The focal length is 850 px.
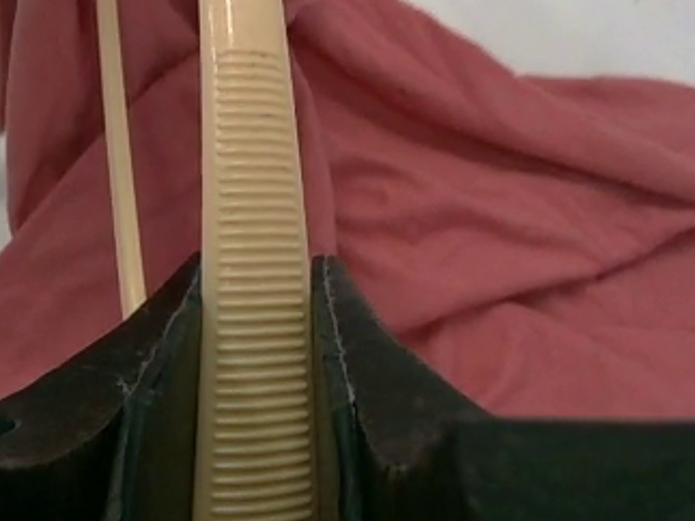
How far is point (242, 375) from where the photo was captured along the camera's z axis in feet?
0.34

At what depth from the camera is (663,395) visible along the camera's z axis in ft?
1.21

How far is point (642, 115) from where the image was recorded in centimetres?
46.7

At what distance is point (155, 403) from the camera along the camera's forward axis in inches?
3.37

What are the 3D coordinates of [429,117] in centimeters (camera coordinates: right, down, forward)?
(3.9, -6.8, 40.0)

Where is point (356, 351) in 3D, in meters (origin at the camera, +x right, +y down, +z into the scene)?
(0.001, 0.010, 0.100)

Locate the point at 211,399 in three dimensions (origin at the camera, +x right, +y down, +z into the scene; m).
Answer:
(-0.014, 0.014, 0.085)

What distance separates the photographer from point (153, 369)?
9.3 centimetres

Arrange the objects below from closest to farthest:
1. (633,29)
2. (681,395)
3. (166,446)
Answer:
(166,446), (681,395), (633,29)

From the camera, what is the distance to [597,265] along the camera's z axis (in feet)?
1.28

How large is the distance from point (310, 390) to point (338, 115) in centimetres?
32.6

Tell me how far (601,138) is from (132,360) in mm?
353

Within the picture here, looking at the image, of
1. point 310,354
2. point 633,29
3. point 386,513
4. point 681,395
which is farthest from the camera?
point 633,29

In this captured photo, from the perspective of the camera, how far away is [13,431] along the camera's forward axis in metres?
0.07

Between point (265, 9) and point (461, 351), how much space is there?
0.815ft

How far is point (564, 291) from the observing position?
38.8 centimetres

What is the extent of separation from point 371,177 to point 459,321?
0.08 meters

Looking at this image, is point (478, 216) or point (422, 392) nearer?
point (422, 392)

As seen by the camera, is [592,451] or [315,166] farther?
[315,166]

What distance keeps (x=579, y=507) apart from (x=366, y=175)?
0.36 m

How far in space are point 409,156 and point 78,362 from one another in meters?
0.32

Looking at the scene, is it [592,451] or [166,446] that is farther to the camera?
[166,446]

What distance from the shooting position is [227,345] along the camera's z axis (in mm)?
101
